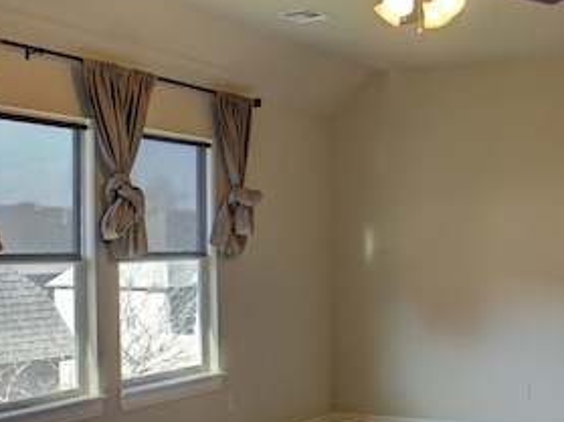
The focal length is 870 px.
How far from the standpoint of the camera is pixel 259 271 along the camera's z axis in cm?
626

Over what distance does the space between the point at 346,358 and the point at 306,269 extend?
82 centimetres

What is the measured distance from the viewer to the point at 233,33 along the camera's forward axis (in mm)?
5495

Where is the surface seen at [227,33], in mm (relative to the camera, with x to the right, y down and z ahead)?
(-319, -1085, 5461)

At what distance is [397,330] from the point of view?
6689 millimetres

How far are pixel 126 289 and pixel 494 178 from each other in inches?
109

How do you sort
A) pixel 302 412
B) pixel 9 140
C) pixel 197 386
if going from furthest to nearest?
pixel 302 412 → pixel 197 386 → pixel 9 140

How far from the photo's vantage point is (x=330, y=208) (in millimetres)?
7014

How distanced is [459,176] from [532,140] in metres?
0.62

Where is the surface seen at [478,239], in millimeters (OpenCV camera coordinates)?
(1465, 210, 6364)

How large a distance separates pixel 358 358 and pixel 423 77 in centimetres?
226

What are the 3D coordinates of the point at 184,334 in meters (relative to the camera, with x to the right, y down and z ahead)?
(-0.61, 0.80, 5.72)

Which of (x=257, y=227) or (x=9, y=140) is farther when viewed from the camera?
(x=257, y=227)

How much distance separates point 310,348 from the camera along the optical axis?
673cm

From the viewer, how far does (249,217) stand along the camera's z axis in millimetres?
6017

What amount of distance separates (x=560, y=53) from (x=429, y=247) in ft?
5.69

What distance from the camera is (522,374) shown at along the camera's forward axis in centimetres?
613

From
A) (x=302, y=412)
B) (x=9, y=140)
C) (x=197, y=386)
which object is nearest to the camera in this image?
(x=9, y=140)

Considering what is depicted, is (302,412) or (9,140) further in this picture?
(302,412)

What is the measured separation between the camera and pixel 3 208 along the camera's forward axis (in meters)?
4.60

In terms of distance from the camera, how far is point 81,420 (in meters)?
4.85

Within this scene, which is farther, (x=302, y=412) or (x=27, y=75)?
(x=302, y=412)

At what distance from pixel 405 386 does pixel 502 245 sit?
1.35 metres
